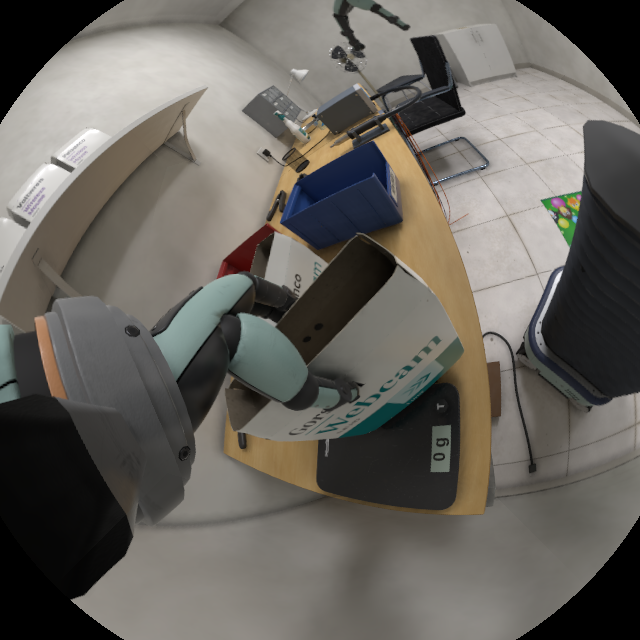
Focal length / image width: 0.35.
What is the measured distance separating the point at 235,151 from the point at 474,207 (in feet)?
4.41

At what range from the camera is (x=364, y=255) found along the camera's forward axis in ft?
0.46

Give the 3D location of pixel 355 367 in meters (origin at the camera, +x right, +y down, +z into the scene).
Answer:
(0.020, 0.027, 0.127)

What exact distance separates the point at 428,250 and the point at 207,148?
0.96 m

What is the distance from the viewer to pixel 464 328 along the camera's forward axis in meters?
0.27

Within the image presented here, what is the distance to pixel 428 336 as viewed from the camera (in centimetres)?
14.2

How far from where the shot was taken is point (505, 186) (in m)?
0.88

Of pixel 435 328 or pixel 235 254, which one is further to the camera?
pixel 235 254

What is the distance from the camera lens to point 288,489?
2.149 feet

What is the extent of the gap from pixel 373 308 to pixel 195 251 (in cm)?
68.5

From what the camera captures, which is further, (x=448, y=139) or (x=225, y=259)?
(x=448, y=139)

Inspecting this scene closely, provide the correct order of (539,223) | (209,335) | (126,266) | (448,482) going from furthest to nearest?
(539,223), (126,266), (448,482), (209,335)

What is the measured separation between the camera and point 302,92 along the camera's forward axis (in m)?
1.78

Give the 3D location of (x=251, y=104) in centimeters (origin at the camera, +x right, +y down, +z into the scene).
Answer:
(-40.0, -125.9, 84.9)

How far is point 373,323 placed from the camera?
0.360 ft

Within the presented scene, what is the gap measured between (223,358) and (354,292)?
115 millimetres

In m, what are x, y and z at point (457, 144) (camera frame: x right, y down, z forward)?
(1.121, -1.430, 1.204)

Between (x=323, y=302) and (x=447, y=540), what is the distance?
2.319 feet

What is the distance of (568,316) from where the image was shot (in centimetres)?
28.7

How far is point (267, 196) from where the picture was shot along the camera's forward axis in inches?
36.39

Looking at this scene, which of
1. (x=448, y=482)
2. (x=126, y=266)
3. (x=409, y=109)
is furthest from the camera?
(x=409, y=109)

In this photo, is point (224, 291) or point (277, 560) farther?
point (277, 560)

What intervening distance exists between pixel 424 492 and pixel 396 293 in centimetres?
26.5
